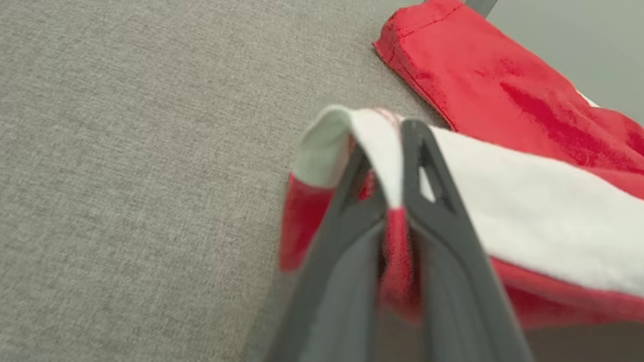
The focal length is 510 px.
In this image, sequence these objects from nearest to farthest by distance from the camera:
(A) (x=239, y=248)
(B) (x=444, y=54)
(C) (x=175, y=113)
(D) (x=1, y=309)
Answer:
(D) (x=1, y=309) → (A) (x=239, y=248) → (C) (x=175, y=113) → (B) (x=444, y=54)

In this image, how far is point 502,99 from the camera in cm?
31.1

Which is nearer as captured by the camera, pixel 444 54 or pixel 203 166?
pixel 203 166

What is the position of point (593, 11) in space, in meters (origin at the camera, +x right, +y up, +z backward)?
(0.401, 0.248, -0.694)

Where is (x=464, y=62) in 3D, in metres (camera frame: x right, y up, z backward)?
(0.092, 0.076, -0.316)

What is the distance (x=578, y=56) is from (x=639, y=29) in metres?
0.10

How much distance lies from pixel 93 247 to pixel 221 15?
0.15 m

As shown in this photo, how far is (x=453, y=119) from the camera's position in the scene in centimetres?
28.1

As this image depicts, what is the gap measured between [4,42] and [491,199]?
20.5cm

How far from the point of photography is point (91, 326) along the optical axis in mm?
162

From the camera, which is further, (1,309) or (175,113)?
(175,113)

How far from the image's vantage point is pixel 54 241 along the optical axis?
173mm

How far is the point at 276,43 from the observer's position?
277 mm

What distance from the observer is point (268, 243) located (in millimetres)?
197

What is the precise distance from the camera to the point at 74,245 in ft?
0.57

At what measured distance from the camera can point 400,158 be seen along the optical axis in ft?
0.28

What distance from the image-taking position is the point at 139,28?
0.24 meters

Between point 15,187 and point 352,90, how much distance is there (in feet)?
0.52

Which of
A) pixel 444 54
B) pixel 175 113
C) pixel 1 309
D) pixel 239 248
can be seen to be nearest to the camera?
pixel 1 309

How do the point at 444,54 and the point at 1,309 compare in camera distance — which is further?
the point at 444,54

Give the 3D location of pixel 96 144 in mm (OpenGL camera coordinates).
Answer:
(-83, 14, -198)

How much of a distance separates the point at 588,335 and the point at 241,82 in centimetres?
19.5

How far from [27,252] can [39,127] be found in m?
0.05
